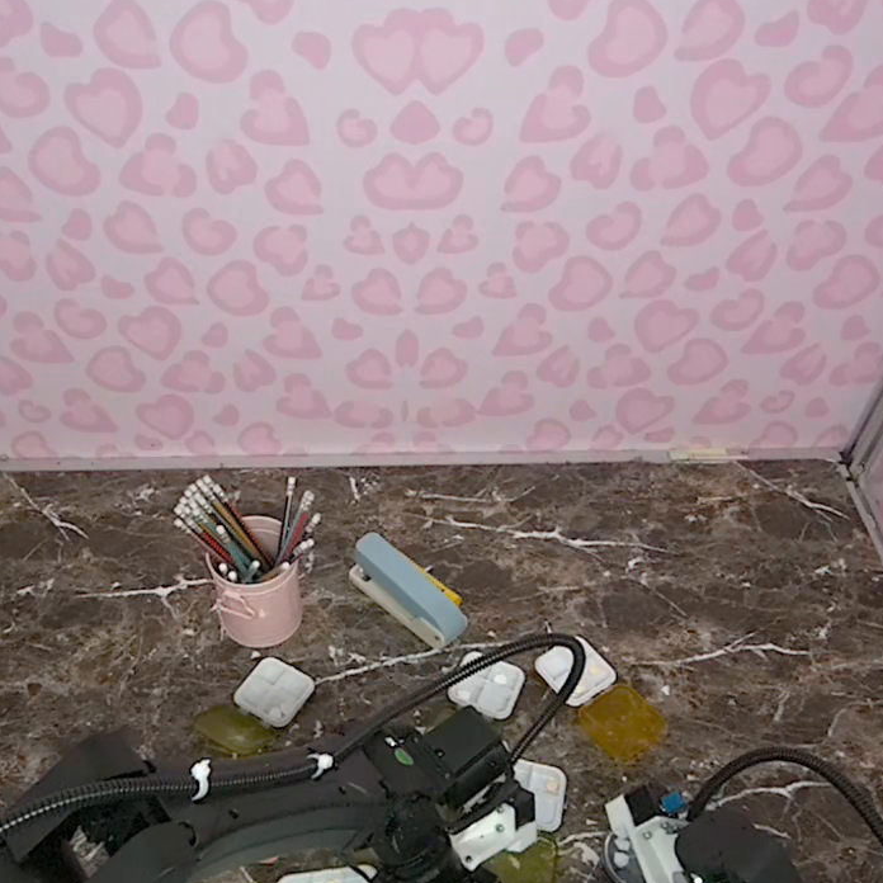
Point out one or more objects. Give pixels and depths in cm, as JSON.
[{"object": "pink pencil cup", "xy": [260, 595], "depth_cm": 98.8}, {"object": "coloured pencils bundle", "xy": [242, 552], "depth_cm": 102.1}, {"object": "blue grey stapler", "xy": [400, 582], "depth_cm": 105.2}]
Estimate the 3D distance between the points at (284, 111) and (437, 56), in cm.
15.5
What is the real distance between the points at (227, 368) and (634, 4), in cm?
58.1
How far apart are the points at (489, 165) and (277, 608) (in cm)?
51.2
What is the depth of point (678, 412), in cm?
122.0
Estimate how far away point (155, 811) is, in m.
0.500
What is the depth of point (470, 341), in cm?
114.0
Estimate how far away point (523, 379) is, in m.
1.186
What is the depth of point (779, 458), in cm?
124.7
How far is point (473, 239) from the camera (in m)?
1.038
